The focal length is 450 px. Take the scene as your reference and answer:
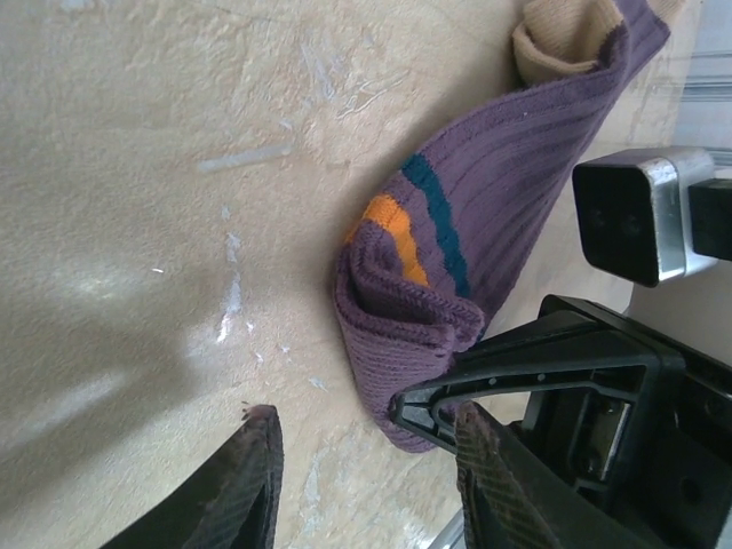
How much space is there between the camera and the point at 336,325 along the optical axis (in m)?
0.136

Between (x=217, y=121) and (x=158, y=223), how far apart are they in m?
0.024

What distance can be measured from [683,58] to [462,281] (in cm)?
40.7

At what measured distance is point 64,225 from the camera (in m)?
0.076

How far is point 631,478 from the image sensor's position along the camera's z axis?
0.473 ft

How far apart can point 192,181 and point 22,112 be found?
30 mm

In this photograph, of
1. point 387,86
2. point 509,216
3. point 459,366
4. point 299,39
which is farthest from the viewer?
point 509,216

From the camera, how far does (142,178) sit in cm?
8.4

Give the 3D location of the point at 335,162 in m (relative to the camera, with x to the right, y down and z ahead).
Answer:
(-0.007, -0.029, 0.119)

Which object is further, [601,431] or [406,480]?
[406,480]

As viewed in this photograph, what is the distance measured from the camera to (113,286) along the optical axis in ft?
0.277

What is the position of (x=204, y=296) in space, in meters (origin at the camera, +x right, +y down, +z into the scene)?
(-0.035, 0.006, 0.100)

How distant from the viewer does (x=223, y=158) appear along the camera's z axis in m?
0.095

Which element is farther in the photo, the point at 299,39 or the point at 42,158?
the point at 299,39

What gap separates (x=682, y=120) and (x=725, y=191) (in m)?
0.464

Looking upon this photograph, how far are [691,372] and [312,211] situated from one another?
0.128m

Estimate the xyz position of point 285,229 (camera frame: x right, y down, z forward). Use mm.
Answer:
(-19, -11, 112)

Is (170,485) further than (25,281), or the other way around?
(170,485)

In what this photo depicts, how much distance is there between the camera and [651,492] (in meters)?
0.140

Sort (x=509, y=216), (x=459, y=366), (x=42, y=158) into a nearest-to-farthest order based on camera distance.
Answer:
(x=42, y=158) → (x=459, y=366) → (x=509, y=216)

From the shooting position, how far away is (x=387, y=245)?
0.429 ft

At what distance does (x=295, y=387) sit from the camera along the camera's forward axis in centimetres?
12.9

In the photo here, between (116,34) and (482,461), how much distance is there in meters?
0.096
